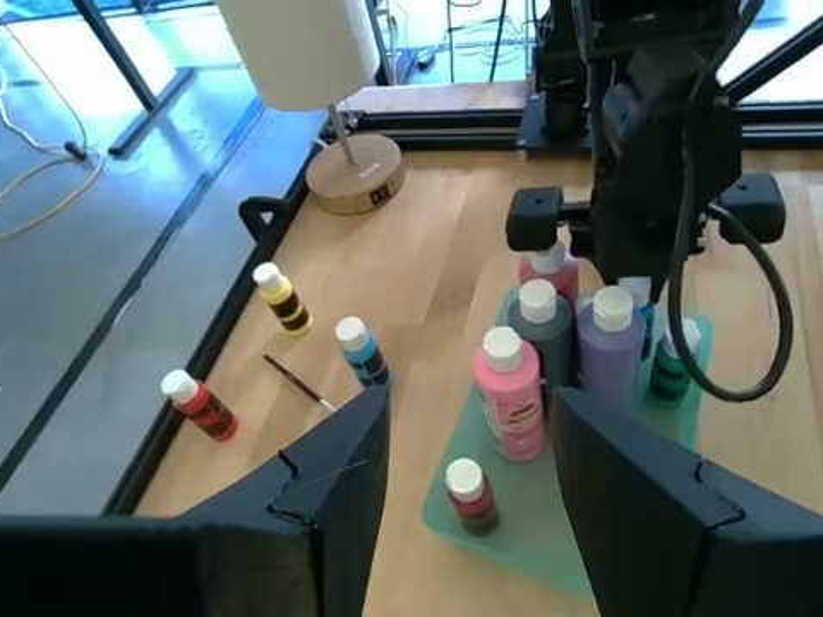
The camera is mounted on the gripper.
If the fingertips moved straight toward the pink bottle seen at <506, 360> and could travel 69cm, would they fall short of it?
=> No.
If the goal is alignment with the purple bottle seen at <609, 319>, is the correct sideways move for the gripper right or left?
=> Right.
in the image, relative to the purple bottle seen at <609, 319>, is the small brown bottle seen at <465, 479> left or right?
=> Left.
